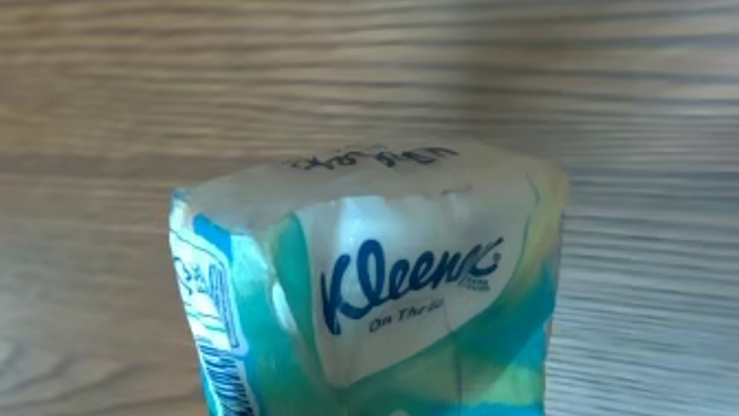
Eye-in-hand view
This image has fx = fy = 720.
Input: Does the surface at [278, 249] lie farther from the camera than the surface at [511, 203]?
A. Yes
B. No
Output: B
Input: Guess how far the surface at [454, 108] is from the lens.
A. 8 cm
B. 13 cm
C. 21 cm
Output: C
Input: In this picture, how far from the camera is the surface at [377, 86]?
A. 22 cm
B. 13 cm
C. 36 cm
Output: A
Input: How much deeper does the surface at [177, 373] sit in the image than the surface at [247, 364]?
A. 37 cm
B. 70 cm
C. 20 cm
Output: C
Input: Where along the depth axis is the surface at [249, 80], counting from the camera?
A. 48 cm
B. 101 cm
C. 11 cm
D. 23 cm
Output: D
